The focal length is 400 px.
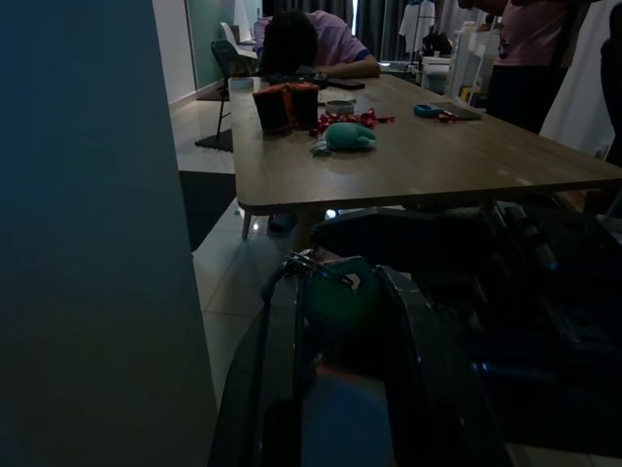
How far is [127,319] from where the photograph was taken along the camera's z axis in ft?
1.344

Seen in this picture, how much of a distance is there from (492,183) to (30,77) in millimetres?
596

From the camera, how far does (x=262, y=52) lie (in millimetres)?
1429

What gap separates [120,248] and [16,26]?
0.196 meters

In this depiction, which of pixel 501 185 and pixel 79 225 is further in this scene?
pixel 501 185

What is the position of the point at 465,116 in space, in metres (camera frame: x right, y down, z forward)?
(0.376, -0.291, 0.988)

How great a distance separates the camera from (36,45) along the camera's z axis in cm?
26.8

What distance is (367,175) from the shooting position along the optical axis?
64.8cm

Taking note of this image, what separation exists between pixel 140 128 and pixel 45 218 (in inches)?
5.66

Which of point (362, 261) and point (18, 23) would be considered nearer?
point (362, 261)

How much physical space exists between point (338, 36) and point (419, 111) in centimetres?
72.8

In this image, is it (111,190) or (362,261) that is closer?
(362,261)

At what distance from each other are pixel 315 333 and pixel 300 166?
603 millimetres

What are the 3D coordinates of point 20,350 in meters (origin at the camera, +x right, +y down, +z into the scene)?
(-0.208, 0.083, 0.281)

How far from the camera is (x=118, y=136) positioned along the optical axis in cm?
36.3

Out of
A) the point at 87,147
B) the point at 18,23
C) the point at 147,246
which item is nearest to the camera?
the point at 18,23

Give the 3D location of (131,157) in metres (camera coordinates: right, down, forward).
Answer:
(-0.178, -0.074, 0.387)

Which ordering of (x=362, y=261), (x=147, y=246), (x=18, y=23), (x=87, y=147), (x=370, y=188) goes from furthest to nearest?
1. (x=370, y=188)
2. (x=147, y=246)
3. (x=87, y=147)
4. (x=18, y=23)
5. (x=362, y=261)

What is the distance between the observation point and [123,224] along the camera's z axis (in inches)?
15.26

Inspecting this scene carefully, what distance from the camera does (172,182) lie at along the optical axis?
473 mm

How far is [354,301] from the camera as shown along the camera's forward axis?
96 mm

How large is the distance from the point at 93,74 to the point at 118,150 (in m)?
0.067

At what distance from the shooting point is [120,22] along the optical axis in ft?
1.152
